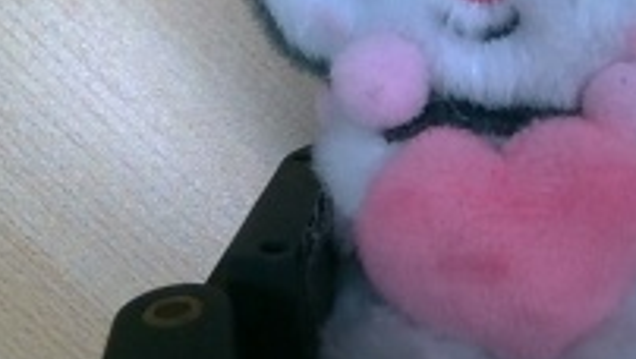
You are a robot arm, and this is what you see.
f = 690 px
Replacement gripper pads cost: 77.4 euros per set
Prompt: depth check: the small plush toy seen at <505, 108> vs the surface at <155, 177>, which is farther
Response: The surface at <155, 177>

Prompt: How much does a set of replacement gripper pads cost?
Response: A set of replacement gripper pads costs 77.4 euros.

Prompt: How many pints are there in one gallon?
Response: Eight pints

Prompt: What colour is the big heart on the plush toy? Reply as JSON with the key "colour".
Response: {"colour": "pink"}

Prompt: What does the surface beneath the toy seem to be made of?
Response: It seems to be made of wood or a wood-grain laminate.

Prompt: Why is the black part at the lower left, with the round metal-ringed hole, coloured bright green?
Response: It isn't bright green; that part is black.

